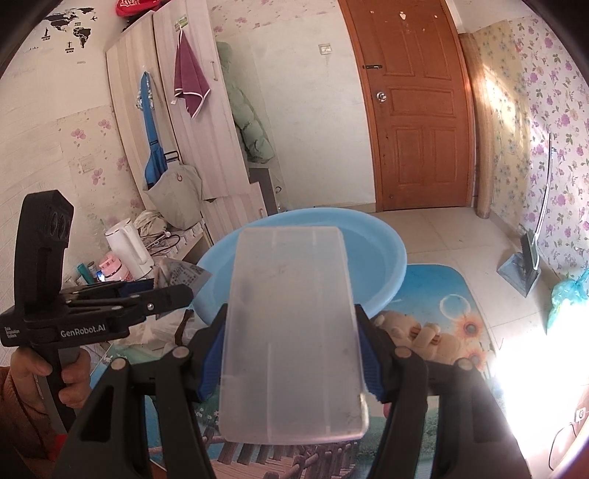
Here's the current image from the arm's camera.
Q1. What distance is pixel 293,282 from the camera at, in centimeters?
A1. 11.3 cm

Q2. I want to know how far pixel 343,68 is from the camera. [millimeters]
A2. 1144 mm

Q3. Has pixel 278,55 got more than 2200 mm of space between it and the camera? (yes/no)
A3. no

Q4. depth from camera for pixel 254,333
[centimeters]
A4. 9.8 cm

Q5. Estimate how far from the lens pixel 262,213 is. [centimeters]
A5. 122.5 cm

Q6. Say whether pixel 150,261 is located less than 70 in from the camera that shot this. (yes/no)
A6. yes

